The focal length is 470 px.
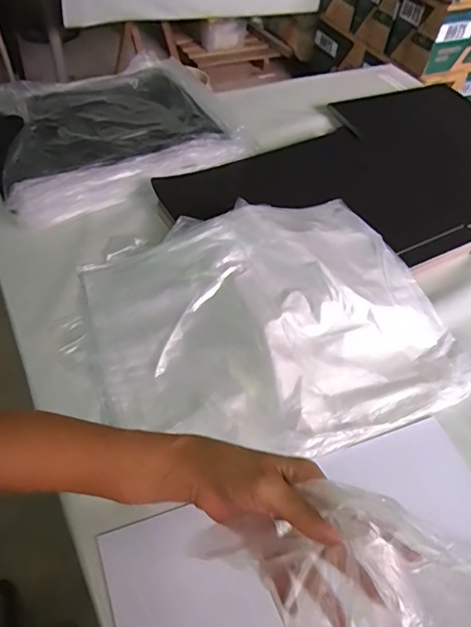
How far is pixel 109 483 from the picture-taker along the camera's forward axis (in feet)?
1.13

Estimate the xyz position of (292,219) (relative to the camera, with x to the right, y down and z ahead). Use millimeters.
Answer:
(106, -173, 889)

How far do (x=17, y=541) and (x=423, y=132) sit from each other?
155.8 cm

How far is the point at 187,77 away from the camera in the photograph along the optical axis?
1.27 m

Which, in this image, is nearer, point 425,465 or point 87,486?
point 87,486

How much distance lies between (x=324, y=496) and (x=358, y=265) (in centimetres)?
61.6

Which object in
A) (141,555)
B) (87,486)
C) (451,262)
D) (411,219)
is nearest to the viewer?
(87,486)

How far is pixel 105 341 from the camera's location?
745 mm

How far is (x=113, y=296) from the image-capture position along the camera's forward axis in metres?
0.81

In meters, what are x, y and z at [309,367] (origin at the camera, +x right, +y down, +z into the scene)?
(0.114, 0.083, 0.734)

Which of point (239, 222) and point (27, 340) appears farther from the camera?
point (239, 222)

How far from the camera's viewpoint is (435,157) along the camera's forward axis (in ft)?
4.34

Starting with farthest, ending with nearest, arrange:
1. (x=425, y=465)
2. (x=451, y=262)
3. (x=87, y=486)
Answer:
(x=451, y=262) → (x=425, y=465) → (x=87, y=486)

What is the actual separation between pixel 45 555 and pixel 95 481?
3.769ft

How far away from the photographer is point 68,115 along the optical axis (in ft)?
3.58

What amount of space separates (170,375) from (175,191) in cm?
45.5

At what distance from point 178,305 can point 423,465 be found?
44.3 cm

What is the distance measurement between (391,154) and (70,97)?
0.83 metres

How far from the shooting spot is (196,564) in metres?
0.57

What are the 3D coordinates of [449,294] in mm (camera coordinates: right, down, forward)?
(394, -35, 889)

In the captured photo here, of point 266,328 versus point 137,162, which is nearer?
point 266,328

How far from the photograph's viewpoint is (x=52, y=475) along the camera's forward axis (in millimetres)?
346

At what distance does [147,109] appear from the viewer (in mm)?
1127
